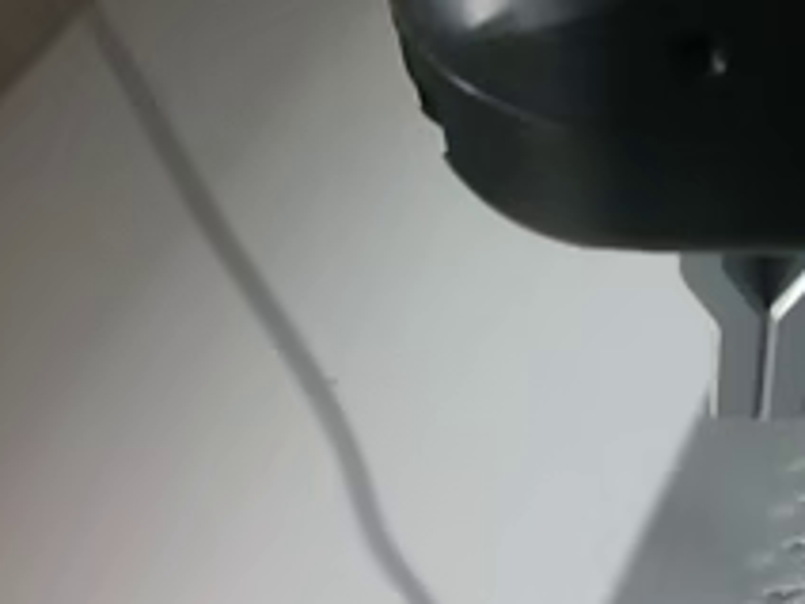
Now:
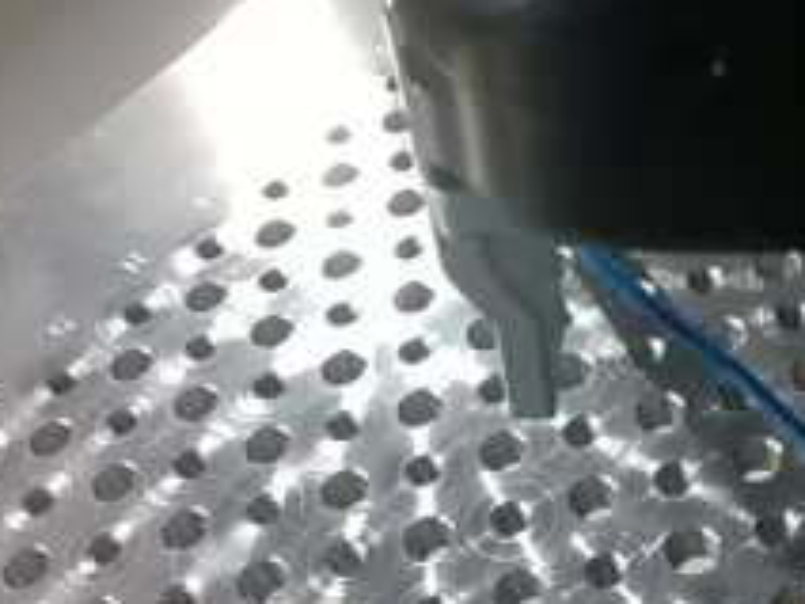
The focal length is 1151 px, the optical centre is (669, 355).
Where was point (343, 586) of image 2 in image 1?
out of view
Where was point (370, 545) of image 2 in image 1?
out of view
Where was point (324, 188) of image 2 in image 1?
out of view
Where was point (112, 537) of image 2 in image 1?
out of view
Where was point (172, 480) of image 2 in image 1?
out of view
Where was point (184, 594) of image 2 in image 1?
out of view
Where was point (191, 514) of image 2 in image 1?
out of view
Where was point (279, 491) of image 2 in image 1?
out of view
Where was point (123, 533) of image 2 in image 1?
out of view
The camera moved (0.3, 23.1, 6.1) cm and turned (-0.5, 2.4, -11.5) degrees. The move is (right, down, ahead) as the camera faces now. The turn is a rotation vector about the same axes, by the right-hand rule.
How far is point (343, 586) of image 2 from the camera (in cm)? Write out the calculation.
Match in image 1: out of view, so can't triangulate
Depth ≈ 19.1 cm
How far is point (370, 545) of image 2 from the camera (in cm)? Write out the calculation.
Match in image 1: out of view, so can't triangulate
Depth ≈ 19.5 cm
